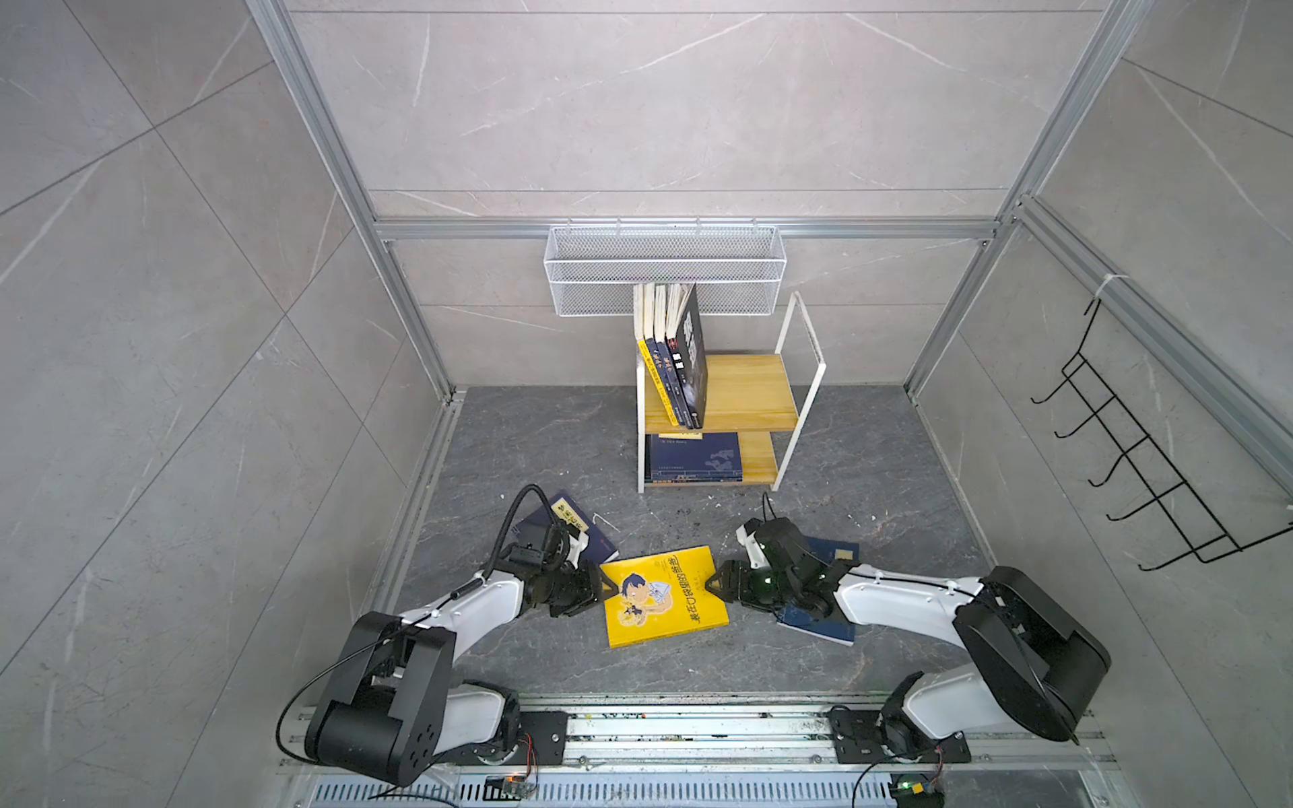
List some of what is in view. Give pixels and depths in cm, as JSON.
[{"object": "yellow book on shelf", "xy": [638, 293], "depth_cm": 80.2}, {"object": "black book white characters", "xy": [685, 343], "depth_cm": 80.2}, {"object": "white wire mesh basket", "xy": [748, 266], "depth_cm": 92.5}]
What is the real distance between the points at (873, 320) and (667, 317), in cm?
60.6
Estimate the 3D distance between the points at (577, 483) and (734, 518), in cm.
34.0
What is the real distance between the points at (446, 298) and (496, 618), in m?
0.759
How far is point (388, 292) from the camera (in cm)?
101.9
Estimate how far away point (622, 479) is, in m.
1.064
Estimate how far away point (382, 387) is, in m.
1.001
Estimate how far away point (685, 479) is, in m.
0.998
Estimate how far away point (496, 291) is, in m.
1.058
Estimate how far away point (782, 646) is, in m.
0.843
